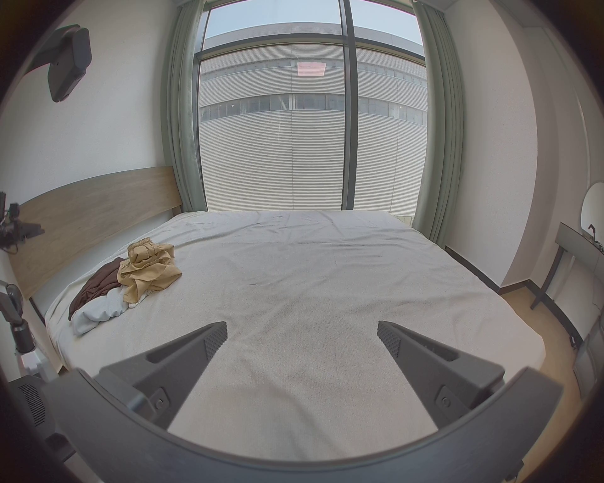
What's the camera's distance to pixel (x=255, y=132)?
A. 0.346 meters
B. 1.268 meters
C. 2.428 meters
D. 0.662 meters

B.

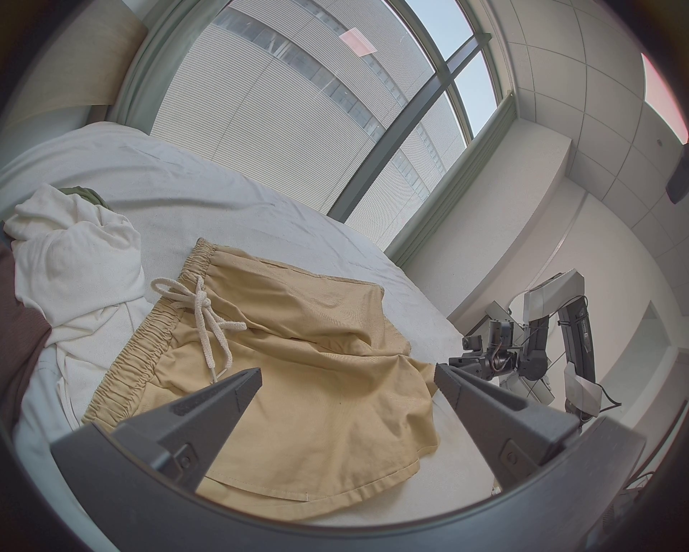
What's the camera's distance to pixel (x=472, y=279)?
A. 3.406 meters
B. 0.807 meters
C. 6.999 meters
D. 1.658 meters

D.

